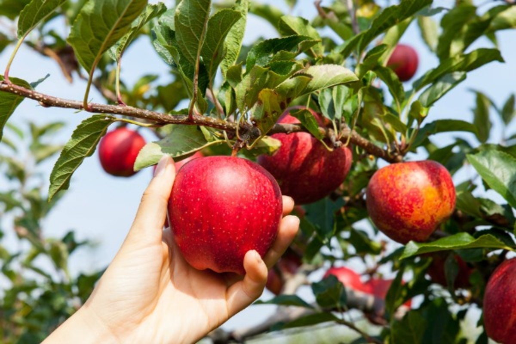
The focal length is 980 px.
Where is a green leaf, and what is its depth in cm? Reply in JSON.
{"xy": [453, 244], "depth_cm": 69.0}
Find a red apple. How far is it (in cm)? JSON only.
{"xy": [224, 212], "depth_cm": 63.6}
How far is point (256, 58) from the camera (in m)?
0.672
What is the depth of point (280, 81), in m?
0.640
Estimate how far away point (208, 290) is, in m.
0.711
